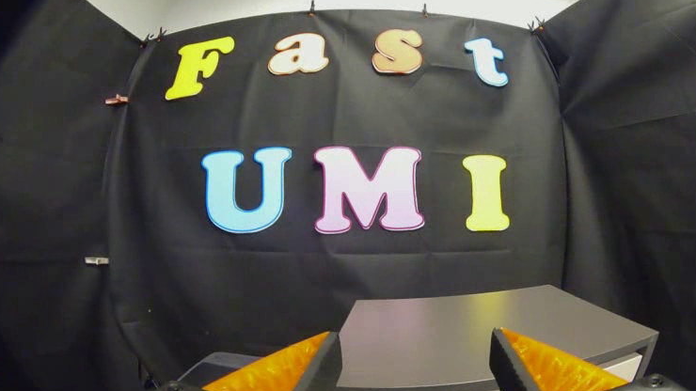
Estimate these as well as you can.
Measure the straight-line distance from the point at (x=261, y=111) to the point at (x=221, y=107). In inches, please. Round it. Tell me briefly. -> Approximately 7in.
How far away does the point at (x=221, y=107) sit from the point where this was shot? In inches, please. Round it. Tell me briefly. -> Somewhere near 42in.
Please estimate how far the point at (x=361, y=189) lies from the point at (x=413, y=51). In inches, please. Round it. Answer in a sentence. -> That's roughly 26in.
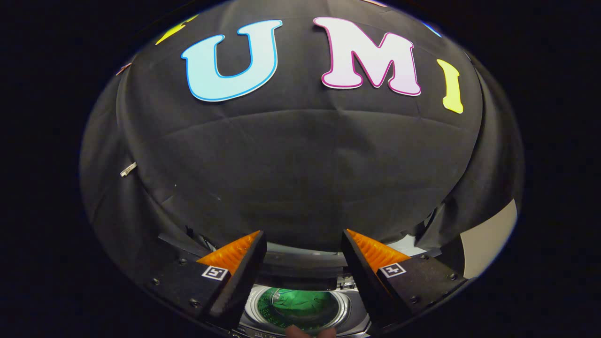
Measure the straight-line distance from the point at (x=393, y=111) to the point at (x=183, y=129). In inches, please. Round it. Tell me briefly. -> Approximately 27in.
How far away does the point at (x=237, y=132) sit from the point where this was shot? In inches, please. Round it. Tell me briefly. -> Somewhere near 16in.
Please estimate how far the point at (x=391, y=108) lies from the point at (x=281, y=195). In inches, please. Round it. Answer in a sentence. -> That's roughly 21in.
